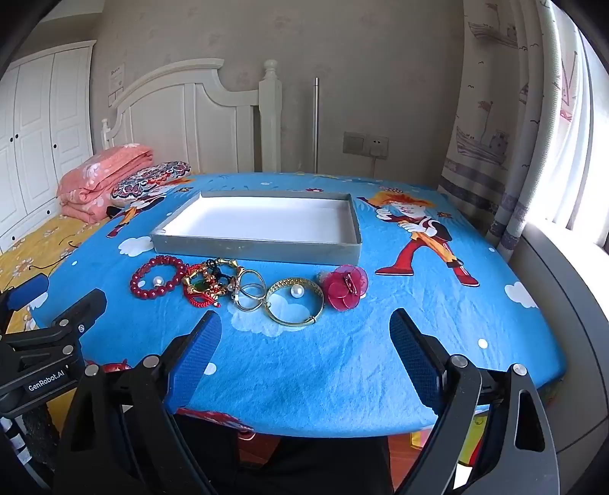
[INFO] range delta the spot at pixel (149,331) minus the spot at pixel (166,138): -33.1 inches
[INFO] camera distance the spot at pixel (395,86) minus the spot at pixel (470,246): 13.4 inches
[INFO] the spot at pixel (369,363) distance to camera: 7.0 inches
